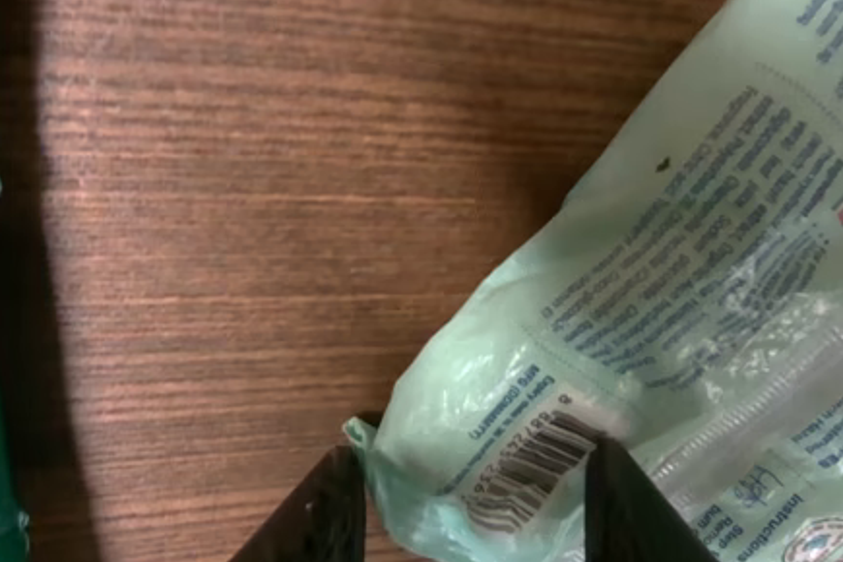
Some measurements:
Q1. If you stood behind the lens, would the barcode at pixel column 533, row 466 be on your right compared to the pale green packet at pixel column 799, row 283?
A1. No.

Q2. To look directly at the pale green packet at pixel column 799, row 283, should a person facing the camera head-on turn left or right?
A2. Left.

